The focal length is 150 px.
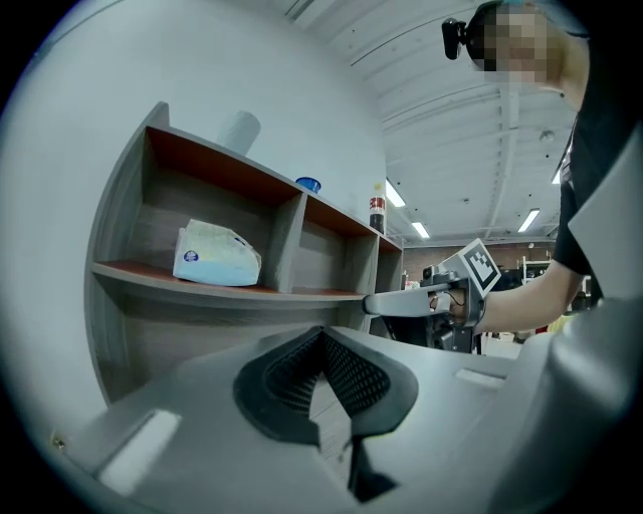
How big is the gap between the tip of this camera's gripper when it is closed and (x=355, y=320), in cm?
42.5

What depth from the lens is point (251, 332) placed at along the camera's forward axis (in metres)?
0.335

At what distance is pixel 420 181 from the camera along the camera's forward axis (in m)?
2.273

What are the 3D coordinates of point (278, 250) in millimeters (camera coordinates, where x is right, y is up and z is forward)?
(-90, 9, 318)

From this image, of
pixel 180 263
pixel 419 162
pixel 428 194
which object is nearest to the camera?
pixel 180 263

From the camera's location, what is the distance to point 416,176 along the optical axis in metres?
2.189

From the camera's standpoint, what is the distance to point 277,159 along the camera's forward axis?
395 millimetres

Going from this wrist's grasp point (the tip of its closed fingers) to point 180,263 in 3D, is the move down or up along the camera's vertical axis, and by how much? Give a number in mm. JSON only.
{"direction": "up", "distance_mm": 41}

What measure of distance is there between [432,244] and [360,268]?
5457mm

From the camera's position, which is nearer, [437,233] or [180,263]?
[180,263]

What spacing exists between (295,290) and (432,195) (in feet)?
11.326

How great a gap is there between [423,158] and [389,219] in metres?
2.266

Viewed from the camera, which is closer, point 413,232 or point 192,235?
point 192,235

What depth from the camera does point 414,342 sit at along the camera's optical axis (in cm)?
17.9

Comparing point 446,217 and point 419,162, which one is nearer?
point 419,162

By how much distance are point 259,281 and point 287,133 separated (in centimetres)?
47.3

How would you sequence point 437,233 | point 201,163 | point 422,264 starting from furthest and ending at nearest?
point 422,264 → point 437,233 → point 201,163

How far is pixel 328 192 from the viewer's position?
1.746 ft

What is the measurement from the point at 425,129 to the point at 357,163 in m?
1.680

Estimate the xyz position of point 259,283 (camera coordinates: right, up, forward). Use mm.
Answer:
(-148, -70, 349)

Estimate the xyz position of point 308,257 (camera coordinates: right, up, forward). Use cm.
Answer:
(-3.7, -0.9, 46.2)

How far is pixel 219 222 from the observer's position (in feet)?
0.971

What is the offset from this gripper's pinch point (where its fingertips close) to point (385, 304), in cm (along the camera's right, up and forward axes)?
(7.0, -0.8, 6.2)

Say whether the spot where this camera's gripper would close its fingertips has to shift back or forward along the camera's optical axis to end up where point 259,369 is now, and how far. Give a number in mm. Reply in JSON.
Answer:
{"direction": "back", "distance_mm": 59}

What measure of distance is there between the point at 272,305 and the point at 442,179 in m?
3.124

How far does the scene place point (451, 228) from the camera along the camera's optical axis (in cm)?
358.0

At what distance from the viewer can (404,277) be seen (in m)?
2.534
